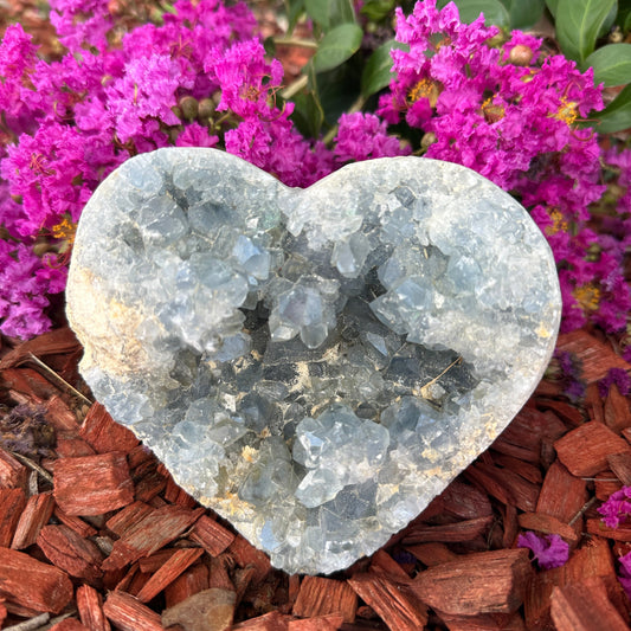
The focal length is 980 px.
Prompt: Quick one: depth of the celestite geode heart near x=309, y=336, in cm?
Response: roughly 33.1 cm

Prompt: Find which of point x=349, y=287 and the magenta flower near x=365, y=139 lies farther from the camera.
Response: the magenta flower near x=365, y=139

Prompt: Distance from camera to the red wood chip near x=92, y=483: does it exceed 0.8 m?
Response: no

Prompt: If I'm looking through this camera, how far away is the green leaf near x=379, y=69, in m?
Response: roughly 0.435 m

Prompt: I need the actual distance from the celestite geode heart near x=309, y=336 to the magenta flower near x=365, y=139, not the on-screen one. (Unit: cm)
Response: roughly 11.1 cm

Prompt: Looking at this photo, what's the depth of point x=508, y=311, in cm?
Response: roughly 33.3 cm

